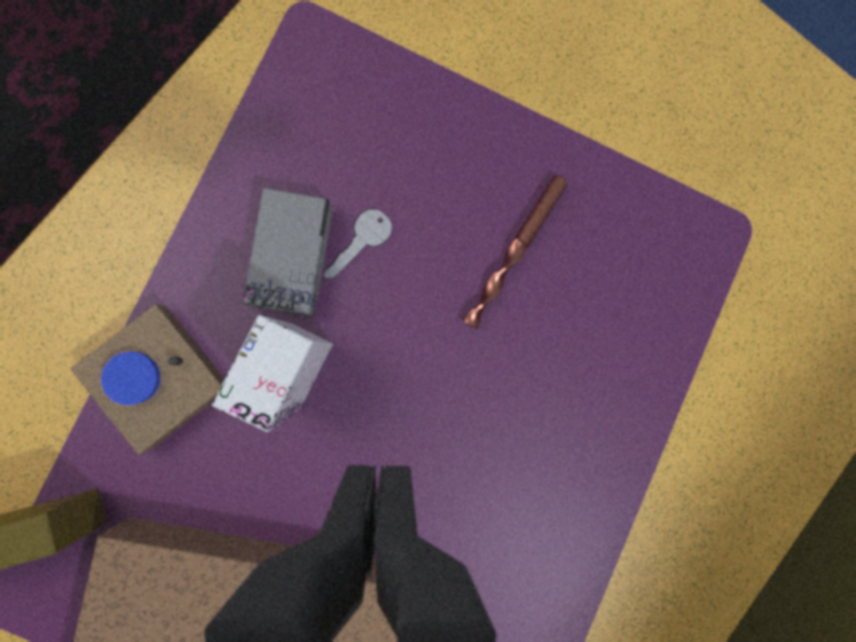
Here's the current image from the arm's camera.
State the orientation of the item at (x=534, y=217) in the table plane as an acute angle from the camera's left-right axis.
58°
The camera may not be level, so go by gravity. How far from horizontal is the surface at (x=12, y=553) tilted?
0°
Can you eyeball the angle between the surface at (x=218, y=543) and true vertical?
0°
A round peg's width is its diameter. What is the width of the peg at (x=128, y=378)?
3.1 centimeters
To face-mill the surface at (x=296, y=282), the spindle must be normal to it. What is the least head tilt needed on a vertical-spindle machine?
0°
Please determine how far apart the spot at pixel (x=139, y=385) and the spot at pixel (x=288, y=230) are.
12.7 centimeters
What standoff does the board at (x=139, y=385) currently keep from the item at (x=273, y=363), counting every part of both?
1.7 centimeters
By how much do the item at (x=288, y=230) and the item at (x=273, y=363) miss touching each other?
0.7 centimeters
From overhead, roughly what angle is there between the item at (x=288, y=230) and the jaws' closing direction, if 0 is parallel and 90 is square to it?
81°
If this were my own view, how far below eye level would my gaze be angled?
85°
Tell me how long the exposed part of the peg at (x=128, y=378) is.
0.6 centimeters
